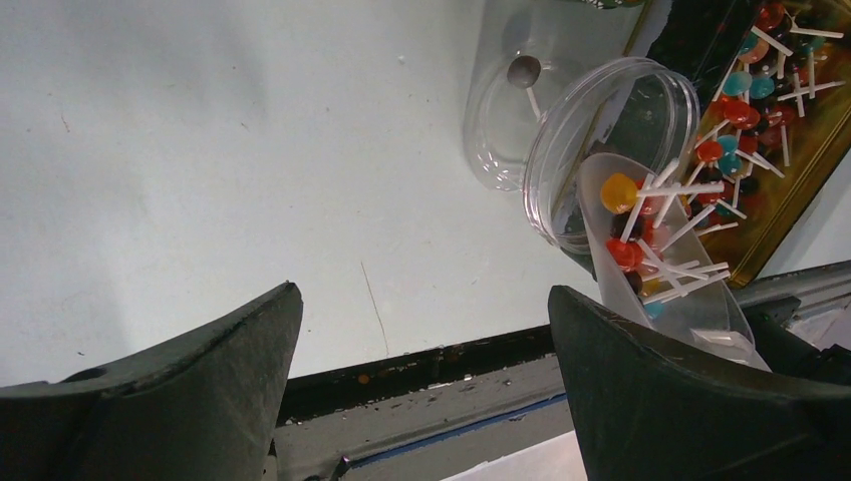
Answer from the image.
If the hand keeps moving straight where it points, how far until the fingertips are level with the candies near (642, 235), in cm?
3.0 centimeters

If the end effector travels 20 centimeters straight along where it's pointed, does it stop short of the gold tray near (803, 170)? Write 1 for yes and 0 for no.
0

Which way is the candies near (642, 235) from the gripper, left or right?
right

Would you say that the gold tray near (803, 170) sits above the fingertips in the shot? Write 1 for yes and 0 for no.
1

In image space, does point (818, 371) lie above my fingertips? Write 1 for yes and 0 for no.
0

